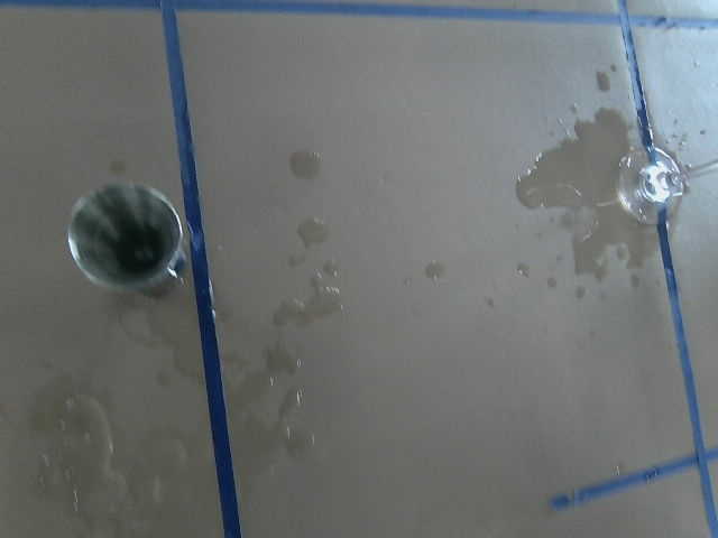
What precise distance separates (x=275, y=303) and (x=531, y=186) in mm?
232

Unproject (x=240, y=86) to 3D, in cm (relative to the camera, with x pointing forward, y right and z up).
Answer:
(37.4, -8.5, 13.3)

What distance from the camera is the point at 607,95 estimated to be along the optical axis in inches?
18.32

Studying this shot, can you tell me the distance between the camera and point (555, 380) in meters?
0.42

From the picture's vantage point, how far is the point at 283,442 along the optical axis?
1.175 feet

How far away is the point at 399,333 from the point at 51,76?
29.4cm

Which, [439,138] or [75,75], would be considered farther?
[439,138]

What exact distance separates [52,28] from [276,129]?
0.518 ft

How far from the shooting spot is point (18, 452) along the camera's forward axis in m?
0.31

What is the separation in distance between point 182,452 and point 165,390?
4.2cm

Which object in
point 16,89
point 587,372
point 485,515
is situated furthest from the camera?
point 587,372

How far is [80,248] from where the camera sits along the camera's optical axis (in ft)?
0.78

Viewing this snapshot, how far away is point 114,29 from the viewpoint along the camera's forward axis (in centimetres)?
35.3

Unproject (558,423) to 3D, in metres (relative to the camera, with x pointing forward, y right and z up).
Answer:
(0.419, 0.160, -0.122)

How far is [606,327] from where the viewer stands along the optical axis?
441 mm

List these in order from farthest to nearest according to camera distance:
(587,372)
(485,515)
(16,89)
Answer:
(587,372) → (485,515) → (16,89)

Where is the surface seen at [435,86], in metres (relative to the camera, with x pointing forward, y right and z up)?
(0.418, 0.061, 0.148)

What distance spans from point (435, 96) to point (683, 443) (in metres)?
0.37

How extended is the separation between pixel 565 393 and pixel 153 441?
1.028ft

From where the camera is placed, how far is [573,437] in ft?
1.38

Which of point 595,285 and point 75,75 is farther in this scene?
point 595,285

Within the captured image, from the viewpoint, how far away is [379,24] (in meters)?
0.41

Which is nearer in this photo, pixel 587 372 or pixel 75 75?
pixel 75 75
